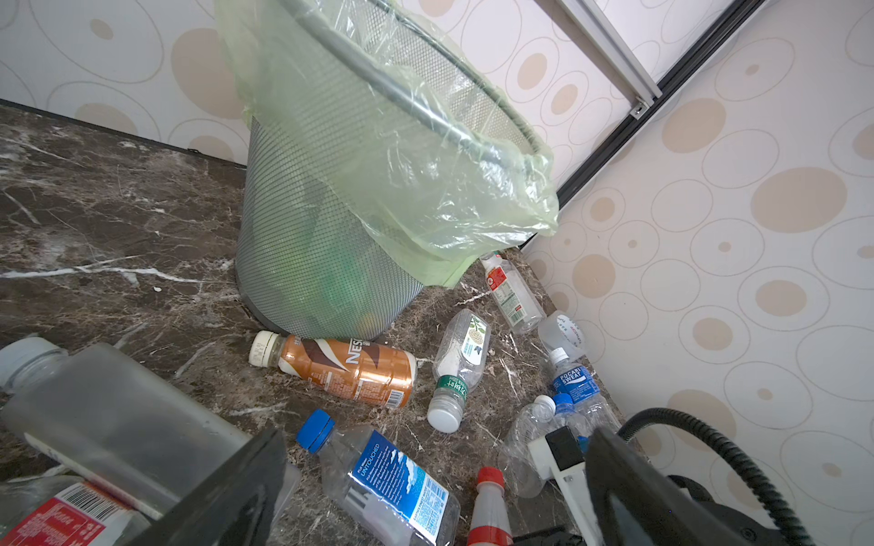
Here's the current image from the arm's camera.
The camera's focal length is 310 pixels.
<question>Would a small move of the gripper to the camera's right take it farther from the brown-labelled bottle at [359, 370]?</question>
<answer>yes</answer>
<question>Treating the image as a 2D array with row 0 at the bottom, is the blue-capped bottle at [389, 495] in a lower-numbered row than the brown-labelled bottle at [359, 370]?</question>
<answer>yes</answer>
